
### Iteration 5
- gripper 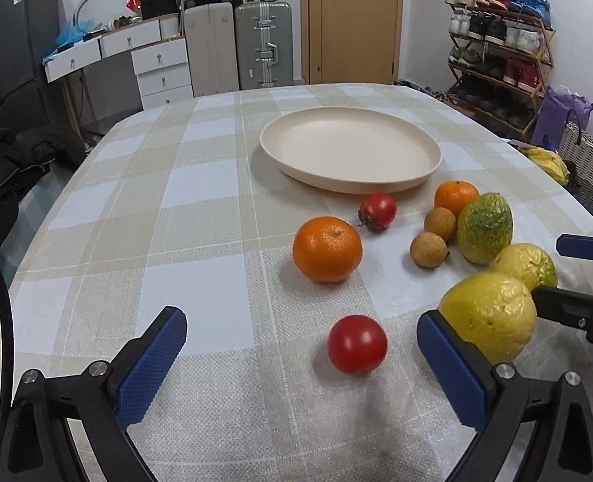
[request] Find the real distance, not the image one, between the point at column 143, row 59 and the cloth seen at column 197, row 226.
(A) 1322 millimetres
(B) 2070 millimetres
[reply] (B) 2070 millimetres
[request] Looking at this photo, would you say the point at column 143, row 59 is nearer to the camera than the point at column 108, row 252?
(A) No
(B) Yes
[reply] (A) No
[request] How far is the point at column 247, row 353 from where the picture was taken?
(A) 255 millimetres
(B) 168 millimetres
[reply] (B) 168 millimetres

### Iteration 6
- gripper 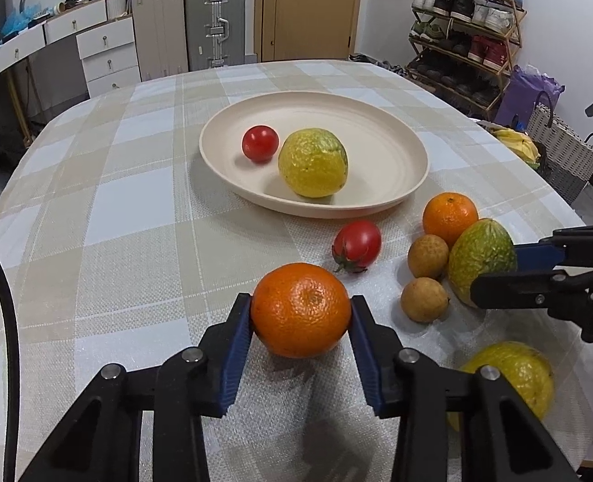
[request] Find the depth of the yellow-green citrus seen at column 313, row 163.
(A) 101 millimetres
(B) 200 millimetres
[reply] (B) 200 millimetres
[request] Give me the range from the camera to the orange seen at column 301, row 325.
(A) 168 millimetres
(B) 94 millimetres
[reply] (B) 94 millimetres
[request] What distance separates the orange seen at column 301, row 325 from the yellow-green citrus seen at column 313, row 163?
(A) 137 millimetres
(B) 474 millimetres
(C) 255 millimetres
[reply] (A) 137 millimetres

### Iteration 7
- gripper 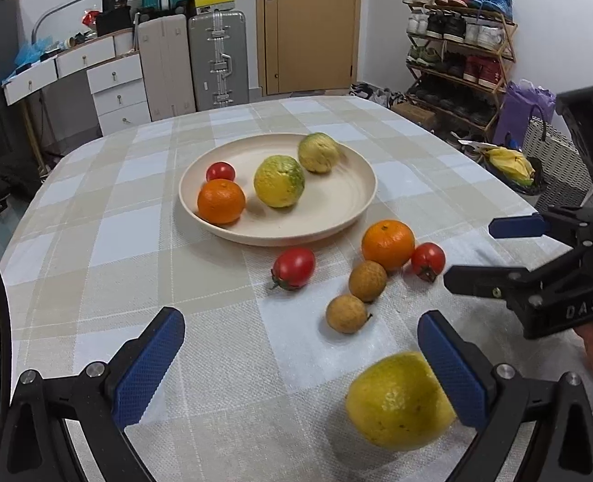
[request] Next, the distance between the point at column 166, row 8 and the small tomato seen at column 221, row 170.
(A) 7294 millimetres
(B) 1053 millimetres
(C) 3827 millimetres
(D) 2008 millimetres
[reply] (D) 2008 millimetres
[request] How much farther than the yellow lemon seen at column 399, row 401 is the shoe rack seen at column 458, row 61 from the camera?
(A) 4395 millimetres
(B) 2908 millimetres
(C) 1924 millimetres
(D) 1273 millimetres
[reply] (D) 1273 millimetres
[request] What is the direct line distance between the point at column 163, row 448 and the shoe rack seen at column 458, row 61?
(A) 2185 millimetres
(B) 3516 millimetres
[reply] (A) 2185 millimetres
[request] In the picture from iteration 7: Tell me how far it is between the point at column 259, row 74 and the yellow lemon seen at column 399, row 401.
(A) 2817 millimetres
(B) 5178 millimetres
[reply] (A) 2817 millimetres
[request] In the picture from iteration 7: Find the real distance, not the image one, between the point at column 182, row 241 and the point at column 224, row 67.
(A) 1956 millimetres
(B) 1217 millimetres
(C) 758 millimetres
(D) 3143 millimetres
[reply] (A) 1956 millimetres
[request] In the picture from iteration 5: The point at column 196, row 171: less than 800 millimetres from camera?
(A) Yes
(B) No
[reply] (A) Yes
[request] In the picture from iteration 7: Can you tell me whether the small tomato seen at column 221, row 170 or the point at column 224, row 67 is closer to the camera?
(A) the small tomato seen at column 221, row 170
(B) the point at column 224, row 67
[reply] (A) the small tomato seen at column 221, row 170
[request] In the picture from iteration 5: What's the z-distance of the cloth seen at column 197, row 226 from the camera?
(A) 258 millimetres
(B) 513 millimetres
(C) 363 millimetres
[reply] (A) 258 millimetres
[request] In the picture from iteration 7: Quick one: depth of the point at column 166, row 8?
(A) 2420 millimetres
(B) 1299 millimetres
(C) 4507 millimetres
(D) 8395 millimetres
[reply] (B) 1299 millimetres
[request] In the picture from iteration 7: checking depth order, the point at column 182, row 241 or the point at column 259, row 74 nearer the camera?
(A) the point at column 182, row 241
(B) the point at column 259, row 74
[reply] (A) the point at column 182, row 241
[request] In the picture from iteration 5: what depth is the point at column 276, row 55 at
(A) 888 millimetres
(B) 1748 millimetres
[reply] (B) 1748 millimetres
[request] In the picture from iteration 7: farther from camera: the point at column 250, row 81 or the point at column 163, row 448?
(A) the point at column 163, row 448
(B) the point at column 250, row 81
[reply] (B) the point at column 250, row 81
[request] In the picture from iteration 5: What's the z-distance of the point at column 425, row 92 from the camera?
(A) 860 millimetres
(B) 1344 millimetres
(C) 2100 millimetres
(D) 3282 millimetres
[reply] (C) 2100 millimetres
